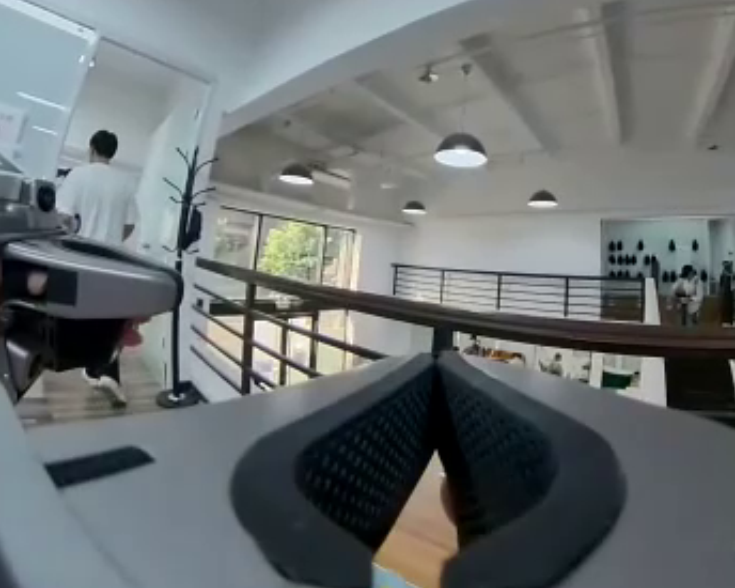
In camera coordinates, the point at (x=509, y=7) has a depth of 824 mm.
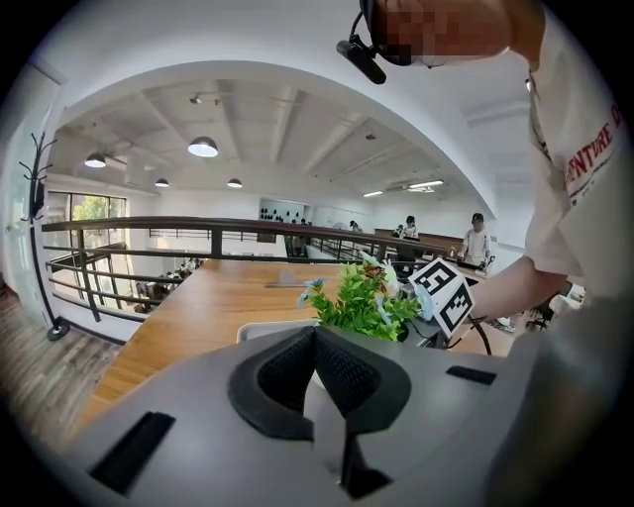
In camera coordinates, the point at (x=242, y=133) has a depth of 3506 mm.
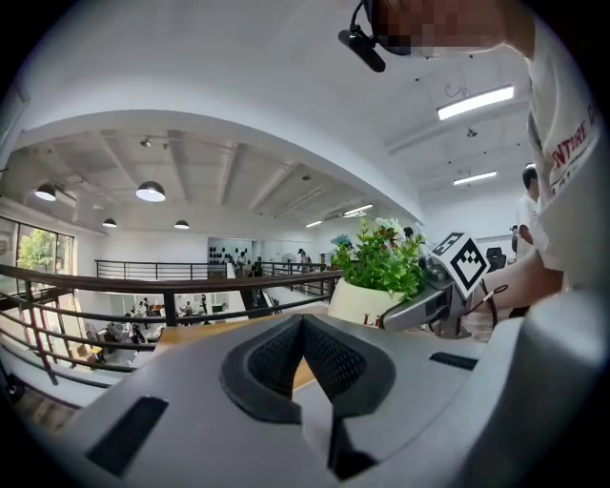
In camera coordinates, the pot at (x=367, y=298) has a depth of 150 mm.
